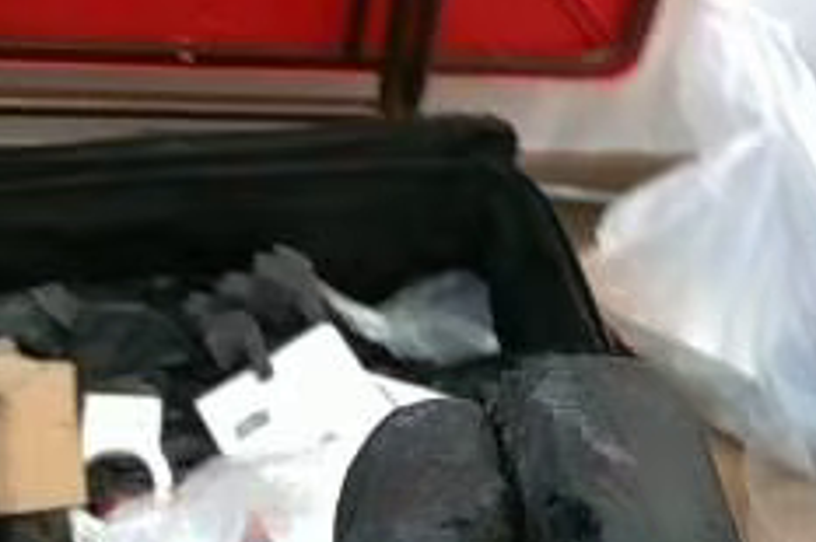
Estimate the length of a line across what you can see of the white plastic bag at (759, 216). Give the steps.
Physical size ≈ 31.8 cm
Opposite edges: (715, 420), (795, 51)
Apparent size = √((795 − 715)² + (420 − 51)²) = 378 px
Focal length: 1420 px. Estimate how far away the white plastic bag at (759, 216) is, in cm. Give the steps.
Distance from the camera = focal length × physical size ÷ apparent size = 1420 × 31.8 ÷ 378 = 119.5 cm
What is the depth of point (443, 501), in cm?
8.5
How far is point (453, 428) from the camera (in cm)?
9.6
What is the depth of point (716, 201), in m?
1.195
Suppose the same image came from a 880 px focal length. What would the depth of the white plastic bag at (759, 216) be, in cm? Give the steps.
Distance from the camera = focal length × physical size ÷ apparent size = 880 × 31.8 ÷ 378 = 74.0 cm
